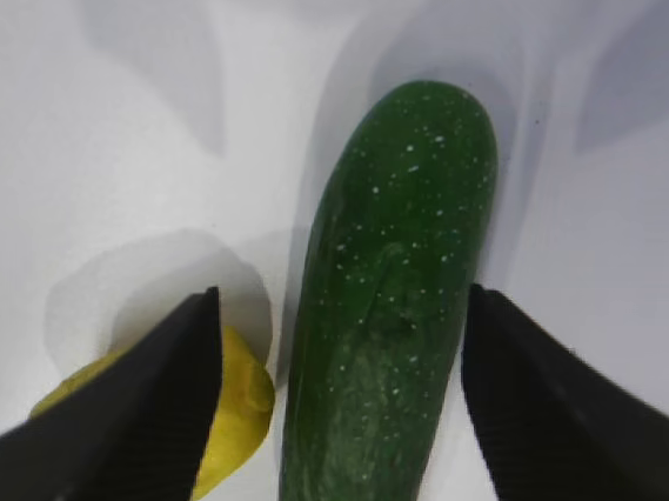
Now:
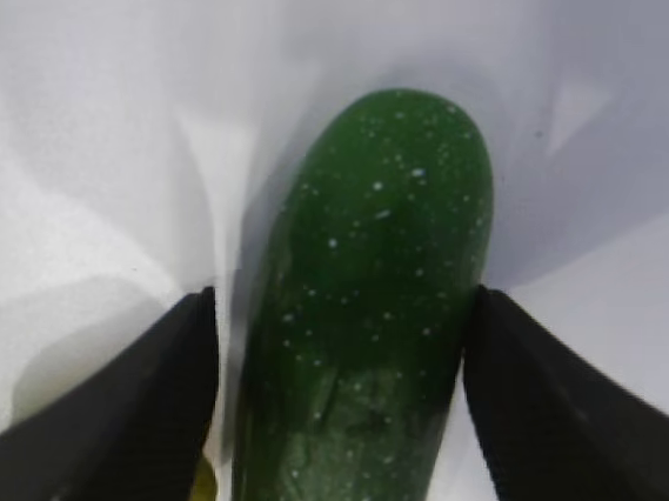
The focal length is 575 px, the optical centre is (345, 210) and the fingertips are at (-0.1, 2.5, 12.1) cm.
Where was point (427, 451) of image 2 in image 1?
[444, 354]
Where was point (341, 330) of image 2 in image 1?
[380, 255]
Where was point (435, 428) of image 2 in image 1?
[450, 341]
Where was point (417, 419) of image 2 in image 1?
[436, 328]
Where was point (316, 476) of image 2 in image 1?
[359, 370]
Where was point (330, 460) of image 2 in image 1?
[370, 356]
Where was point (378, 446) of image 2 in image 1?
[406, 347]
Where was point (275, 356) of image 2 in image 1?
[330, 278]
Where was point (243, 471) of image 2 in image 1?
[301, 373]
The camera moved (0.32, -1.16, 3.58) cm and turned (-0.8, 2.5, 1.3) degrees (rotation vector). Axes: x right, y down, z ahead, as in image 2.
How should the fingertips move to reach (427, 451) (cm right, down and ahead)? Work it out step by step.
Same point in image 1: (444, 354)
Lens distortion: small
Corrected for the turn = (444, 354) rotated by (0.8, -2.5, -1.3) degrees = (421, 343)
Shift in y = 343 - 451 = -108 px
Pixels from centre = 343 - 210 = 133 px
Depth = (focal length * move down - pixels from centre * move ahead) / shift = (575 * (-1.16) - 133 * 3.58) / (-108) = (-667 - 476.14) / (-108) = -1143.14 / (-108) = 10.6 cm
Right of the camera = (x - centre x) * depth / focal length = (427 - 345) * 10.6 / 575 = 1.5 cm
Down from the camera = (y - centre y) * depth / focal length = (451 - 210) * 10.6 / 575 = 4.4 cm
From the fingertips = (right, down, depth) - fingertips = (1.5, 4.4, 10.6) - (-0.1, 2.5, 12.1) = (1.6, 1.9, -1.5) cm
Would the fingertips close on that exact spot? maybe
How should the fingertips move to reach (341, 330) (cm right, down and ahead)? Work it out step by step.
Same point in image 1: (380, 255)
Lens distortion: small
Corrected for the turn = (380, 255) rotated by (0.8, -2.5, -1.3) degrees = (356, 246)
Shift in y = 246 - 330 = -84 px
Pixels from centre = 246 - 210 = 36 px
Depth = (focal length * move down - pixels from centre * move ahead) / shift = (575 * (-1.16) - 36 * 3.58) / (-84) = (-667 - 128.88) / (-84) = -795.88 / (-84) = 9.5 cm
Right of the camera = (x - centre x) * depth / focal length = (341 - 345) * 9.5 / 575 = -0.1 cm
Down from the camera = (y - centre y) * depth / focal length = (330 - 210) * 9.5 / 575 = 2.0 cm
From the fingertips = (right, down, depth) - fingertips = (-0.1, 2.0, 9.5) - (-0.1, 2.5, 12.1) = (0.0, -0.5, -2.6) cm
Would the fingertips close on that exact spot? maybe
